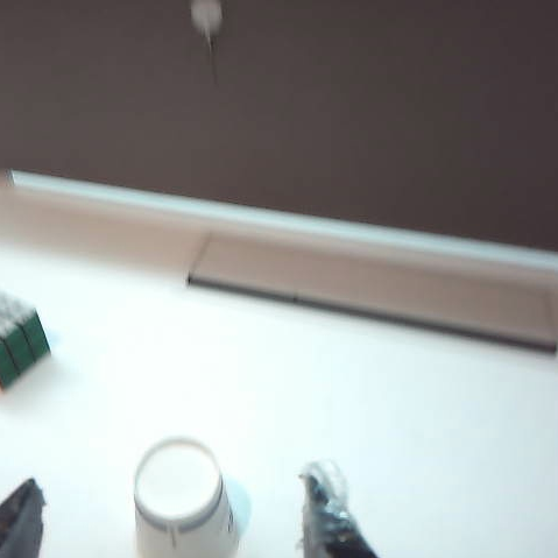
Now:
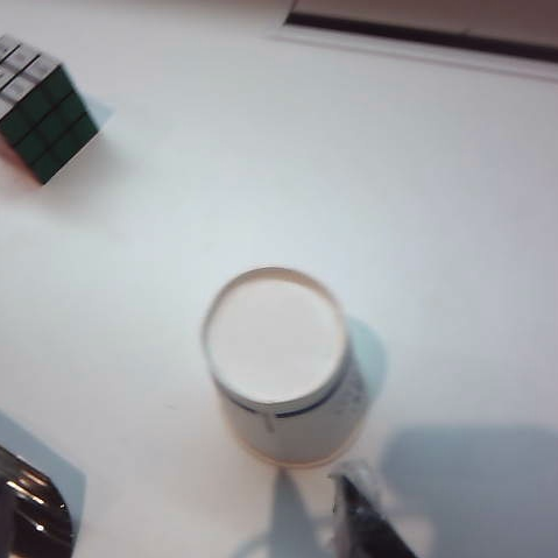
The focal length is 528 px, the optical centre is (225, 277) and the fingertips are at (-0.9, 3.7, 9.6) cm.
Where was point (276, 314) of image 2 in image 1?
[180, 466]
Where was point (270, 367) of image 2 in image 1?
[176, 496]
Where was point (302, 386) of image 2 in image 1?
[194, 505]
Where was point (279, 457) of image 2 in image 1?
out of view
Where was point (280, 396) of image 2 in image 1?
[181, 513]
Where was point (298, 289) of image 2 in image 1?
[194, 452]
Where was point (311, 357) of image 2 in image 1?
[200, 488]
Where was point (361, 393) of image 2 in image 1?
[233, 525]
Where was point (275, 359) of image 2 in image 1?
[179, 491]
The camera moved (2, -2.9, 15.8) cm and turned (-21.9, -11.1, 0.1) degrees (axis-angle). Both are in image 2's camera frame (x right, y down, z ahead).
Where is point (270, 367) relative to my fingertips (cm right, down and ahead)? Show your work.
Match in image 1: (176, 496)
Lens distortion: small
Corrected for the turn = (176, 496) rotated by (21.9, 11.1, -0.1) degrees = (280, 282)
Shift in y = 282 - 367 = -85 px
Pixels from centre = 282 - 277 = 5 px
Depth = (focal length × move down - pixels from centre × move ahead) / shift = (528 × (-2.9) - 5 × 15.8) / (-85) = (-1531.2 - 79) / (-85) = -1610.2 / (-85) = 18.9 cm
Right of the camera = (x - centre x) × depth / focal length = (270 - 225) × 18.9 / 528 = 1.6 cm
Down from the camera = (y - centre y) × depth / focal length = (367 - 277) × 18.9 / 528 = 3.2 cm
Offset = (right, down, depth) - fingertips = (1.6, 3.2, 18.9) - (-0.9, 3.7, 9.6) = (2.5, -0.5, 9.3) cm
Between the fingers? no
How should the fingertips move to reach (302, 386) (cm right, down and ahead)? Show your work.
Match in image 1: (194, 505)
Lens distortion: small
Corrected for the turn = (194, 505) rotated by (21.9, 11.1, -0.1) degrees = (297, 291)
Shift in y = 291 - 386 = -95 px
Pixels from centre = 291 - 277 = 14 px
Depth = (focal length × move down - pixels from centre × move ahead) / shift = (528 × (-2.9) - 14 × 15.8) / (-95) = (-1531.2 - 221.2) / (-95) = -1752.4 / (-95) = 18.4 cm
Right of the camera = (x - centre x) × depth / focal length = (302 - 225) × 18.4 / 528 = 2.7 cm
Down from the camera = (y - centre y) × depth / focal length = (386 - 277) × 18.4 / 528 = 3.8 cm
Offset = (right, down, depth) - fingertips = (2.7, 3.8, 18.4) - (-0.9, 3.7, 9.6) = (3.6, 0.1, 8.8) cm
Between the fingers? no
